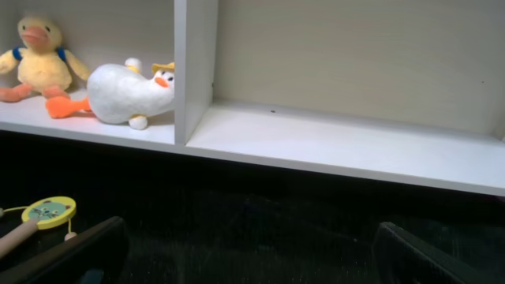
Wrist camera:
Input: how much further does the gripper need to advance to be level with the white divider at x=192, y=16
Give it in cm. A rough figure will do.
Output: 24 cm
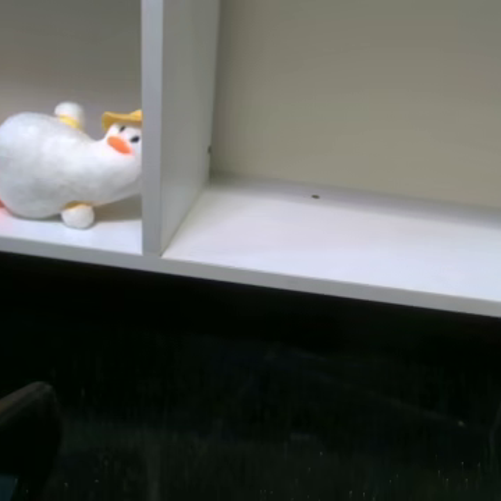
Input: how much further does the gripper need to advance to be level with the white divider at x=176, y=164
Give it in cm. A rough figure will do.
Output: 24 cm
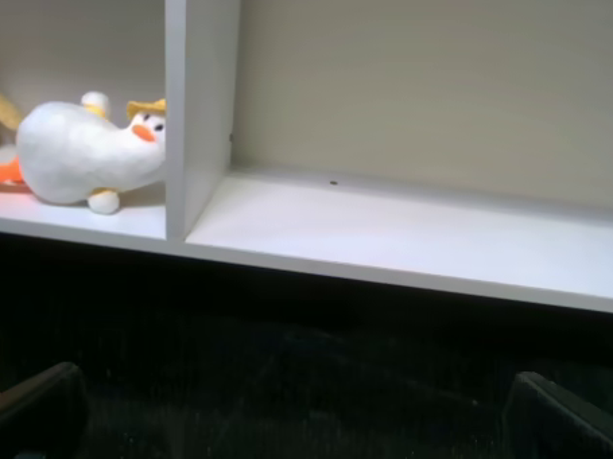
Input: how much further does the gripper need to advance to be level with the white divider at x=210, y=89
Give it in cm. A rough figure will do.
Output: 27 cm
